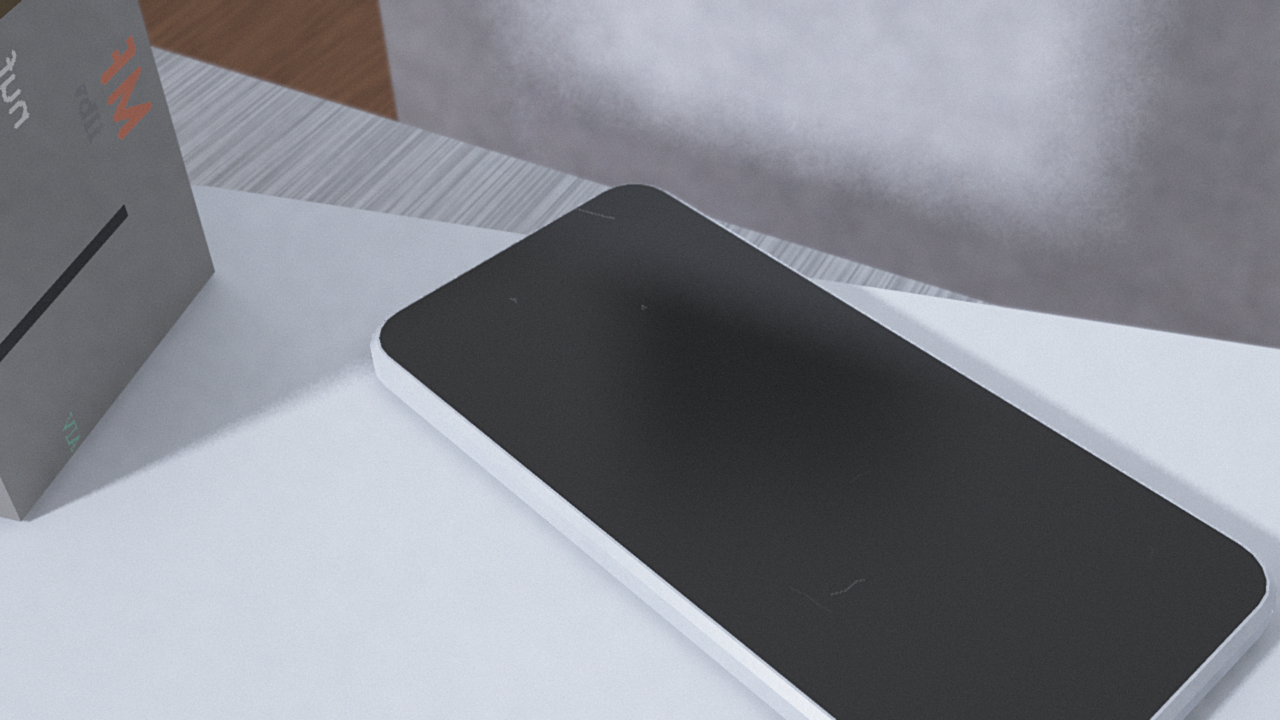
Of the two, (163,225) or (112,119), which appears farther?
(163,225)

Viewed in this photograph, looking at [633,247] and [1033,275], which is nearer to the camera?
[633,247]

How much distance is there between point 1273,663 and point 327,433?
170 mm

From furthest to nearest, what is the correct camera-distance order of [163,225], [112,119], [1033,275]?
[1033,275], [163,225], [112,119]

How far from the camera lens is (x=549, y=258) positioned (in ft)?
1.02

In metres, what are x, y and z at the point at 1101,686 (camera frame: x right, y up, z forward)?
(0.070, -0.050, 0.233)

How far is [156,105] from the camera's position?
0.29m

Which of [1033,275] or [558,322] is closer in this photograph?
[558,322]

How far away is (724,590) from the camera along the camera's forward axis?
0.814 ft

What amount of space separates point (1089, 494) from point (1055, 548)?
0.047 ft

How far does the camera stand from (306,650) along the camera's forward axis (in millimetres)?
252

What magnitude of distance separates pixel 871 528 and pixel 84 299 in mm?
148

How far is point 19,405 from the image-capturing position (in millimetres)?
267

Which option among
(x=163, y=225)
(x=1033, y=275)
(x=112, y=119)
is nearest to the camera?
(x=112, y=119)

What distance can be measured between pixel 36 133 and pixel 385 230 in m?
0.09

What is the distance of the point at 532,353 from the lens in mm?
291

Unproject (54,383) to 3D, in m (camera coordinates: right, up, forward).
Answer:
(-0.105, -0.004, 0.276)

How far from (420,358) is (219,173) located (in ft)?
0.31

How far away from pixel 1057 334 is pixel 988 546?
0.216 ft

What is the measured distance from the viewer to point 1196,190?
0.64 metres

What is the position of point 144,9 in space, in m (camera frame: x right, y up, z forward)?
(-0.580, 0.410, 1.791)

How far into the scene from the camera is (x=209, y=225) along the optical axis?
0.34 metres

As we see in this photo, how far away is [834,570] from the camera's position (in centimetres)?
25.1
